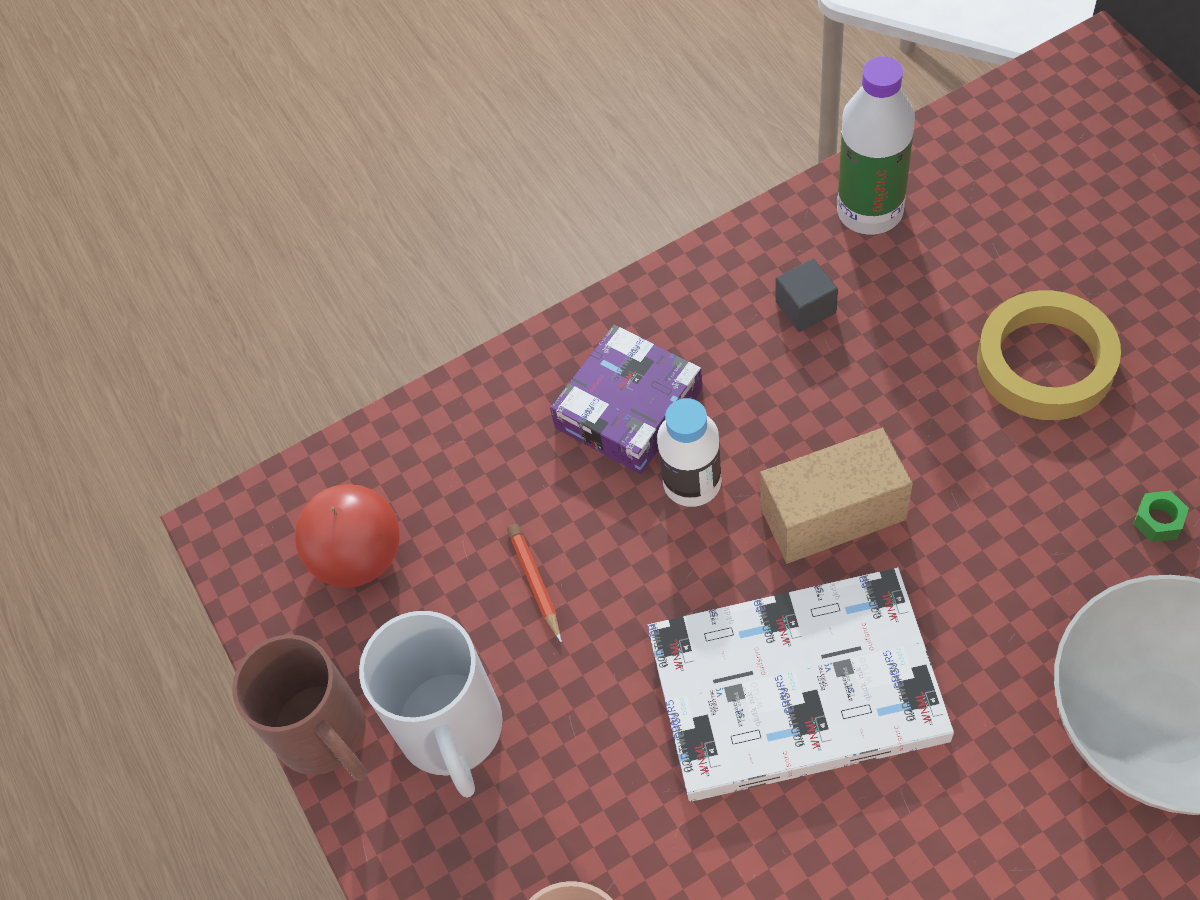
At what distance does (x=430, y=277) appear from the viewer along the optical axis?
7.944 ft

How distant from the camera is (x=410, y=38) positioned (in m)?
2.689

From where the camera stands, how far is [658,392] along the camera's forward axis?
117.7cm

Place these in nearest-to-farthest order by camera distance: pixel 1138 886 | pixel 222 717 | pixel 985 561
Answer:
pixel 1138 886 → pixel 985 561 → pixel 222 717

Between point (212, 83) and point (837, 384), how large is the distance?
5.986ft

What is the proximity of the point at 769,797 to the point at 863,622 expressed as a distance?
0.142m

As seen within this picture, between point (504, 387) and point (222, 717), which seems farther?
point (222, 717)

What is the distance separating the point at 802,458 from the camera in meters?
1.105

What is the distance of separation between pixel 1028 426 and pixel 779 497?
0.732ft

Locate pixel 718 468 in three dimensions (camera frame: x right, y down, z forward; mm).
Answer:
(90, 14, 1138)

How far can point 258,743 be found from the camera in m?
2.057

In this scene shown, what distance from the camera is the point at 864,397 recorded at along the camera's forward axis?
1.195 m

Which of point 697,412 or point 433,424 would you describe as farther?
point 433,424

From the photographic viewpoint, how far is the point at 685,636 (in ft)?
3.569

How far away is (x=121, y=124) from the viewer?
8.711 ft

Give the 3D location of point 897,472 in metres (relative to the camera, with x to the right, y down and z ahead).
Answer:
(0.216, 0.016, 1.091)

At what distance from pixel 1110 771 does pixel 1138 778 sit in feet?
0.075
